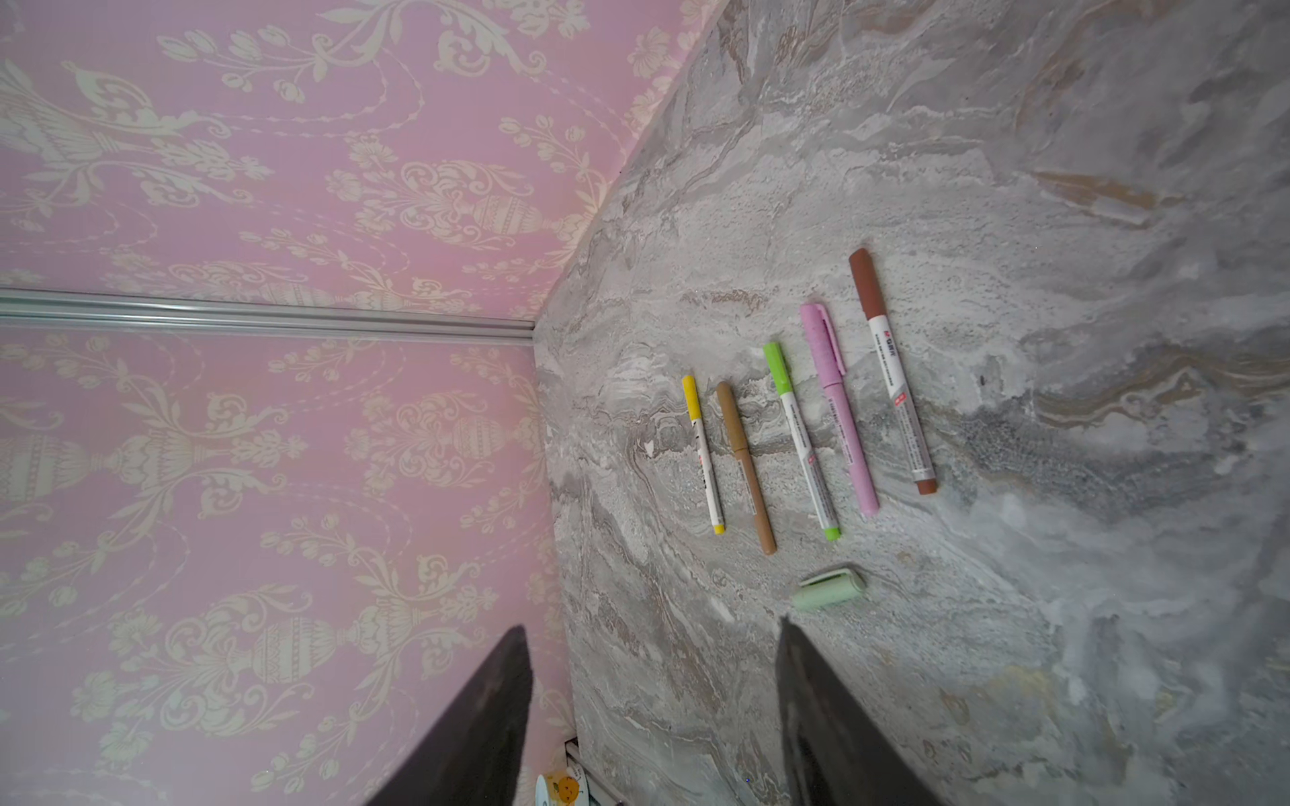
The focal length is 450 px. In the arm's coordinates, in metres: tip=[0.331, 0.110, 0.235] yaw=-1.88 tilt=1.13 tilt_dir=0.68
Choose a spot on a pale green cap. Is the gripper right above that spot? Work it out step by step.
Pale green cap: at (827, 589)
Going straight down, the gripper lands at: (1068, 522)
Gap right in the image: about -0.123 m
Gap up in the image: about -0.062 m
Image right, in the arm's axes = (cos(yaw), sin(yaw)) = (cos(-1.88), sin(-1.88)) = (-0.304, -0.953)
Image up, in the arm's axes = (-sin(yaw), cos(yaw)) = (0.953, -0.304)
Move = gap right * image right + gap up * image up = -0.123 * (-0.304, -0.953) + (-0.062) * (0.953, -0.304) = (-0.022, 0.136) m
Goal = tip + move = (0.331, 0.110) + (-0.022, 0.136) = (0.309, 0.246) m
Length of the move = sqrt((-0.022)^2 + 0.136^2) = 0.138 m
Lined up (within 0.02 m)? 0.138 >= 0.02, so no
